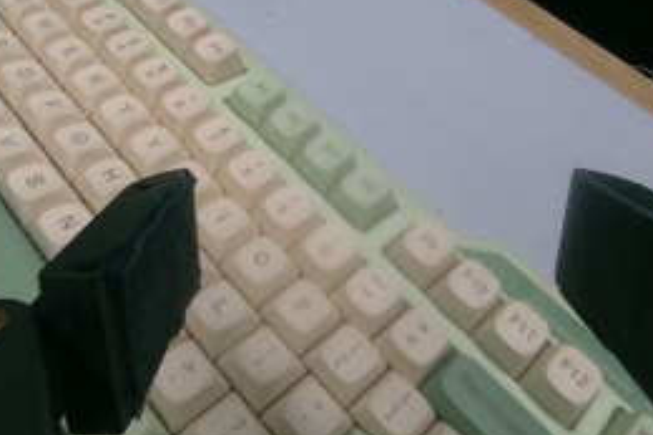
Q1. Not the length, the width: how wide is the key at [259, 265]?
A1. 1.6 cm

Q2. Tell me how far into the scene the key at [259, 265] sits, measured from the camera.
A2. 16.3 cm

